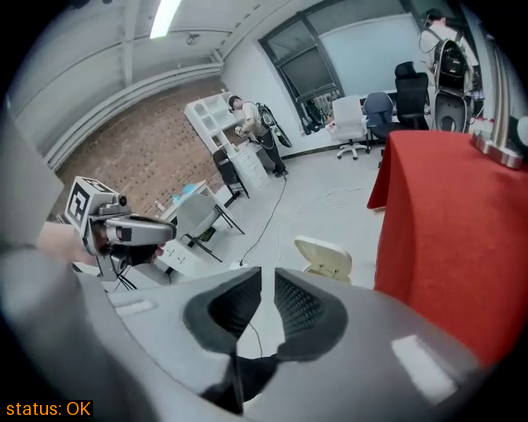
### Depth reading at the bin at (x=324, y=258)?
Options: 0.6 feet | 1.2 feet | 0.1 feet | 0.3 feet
1.2 feet

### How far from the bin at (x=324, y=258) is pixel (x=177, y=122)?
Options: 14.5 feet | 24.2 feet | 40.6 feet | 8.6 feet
8.6 feet

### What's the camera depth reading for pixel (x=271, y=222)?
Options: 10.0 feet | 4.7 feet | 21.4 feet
4.7 feet

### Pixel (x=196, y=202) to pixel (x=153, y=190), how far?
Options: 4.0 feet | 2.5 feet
4.0 feet

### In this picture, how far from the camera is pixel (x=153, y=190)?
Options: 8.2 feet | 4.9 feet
4.9 feet

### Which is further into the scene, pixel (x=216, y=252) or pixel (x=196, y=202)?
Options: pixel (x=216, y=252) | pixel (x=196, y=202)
pixel (x=216, y=252)

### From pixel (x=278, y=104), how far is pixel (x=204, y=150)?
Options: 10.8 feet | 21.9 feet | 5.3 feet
5.3 feet

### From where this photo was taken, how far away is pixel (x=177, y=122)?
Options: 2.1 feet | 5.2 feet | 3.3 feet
5.2 feet

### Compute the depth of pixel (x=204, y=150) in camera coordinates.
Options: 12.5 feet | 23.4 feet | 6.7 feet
6.7 feet

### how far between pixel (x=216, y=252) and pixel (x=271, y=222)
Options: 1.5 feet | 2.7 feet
2.7 feet

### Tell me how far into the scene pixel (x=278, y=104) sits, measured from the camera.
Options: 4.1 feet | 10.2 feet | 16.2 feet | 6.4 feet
6.4 feet

